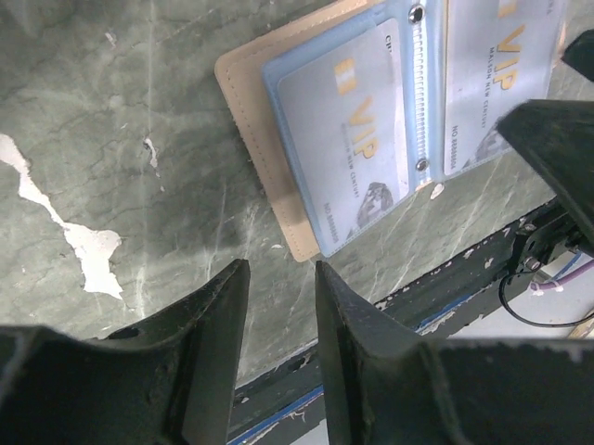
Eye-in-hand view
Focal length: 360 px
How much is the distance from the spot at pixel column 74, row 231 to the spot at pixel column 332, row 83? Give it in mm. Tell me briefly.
About 104 mm apart.

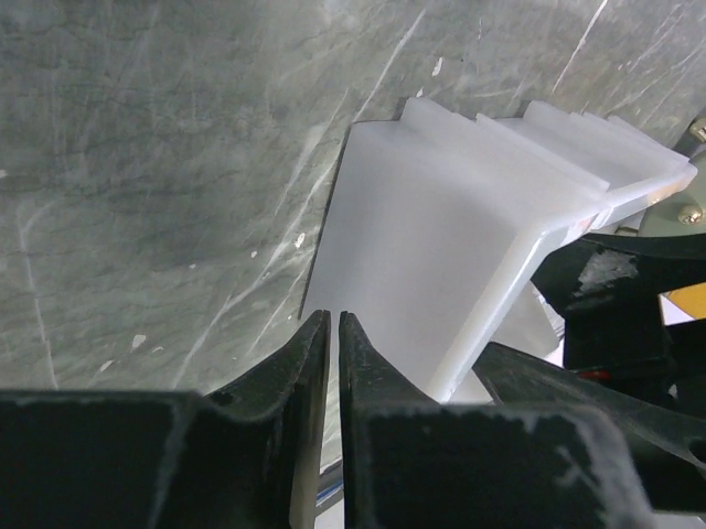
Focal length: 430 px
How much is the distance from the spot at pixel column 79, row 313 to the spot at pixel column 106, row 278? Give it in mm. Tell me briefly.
About 14 mm apart.

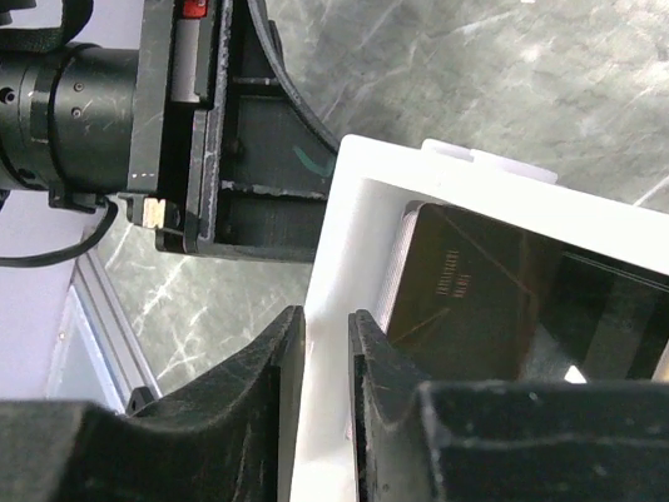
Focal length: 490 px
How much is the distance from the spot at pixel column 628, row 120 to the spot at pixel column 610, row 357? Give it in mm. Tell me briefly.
About 78 mm apart.

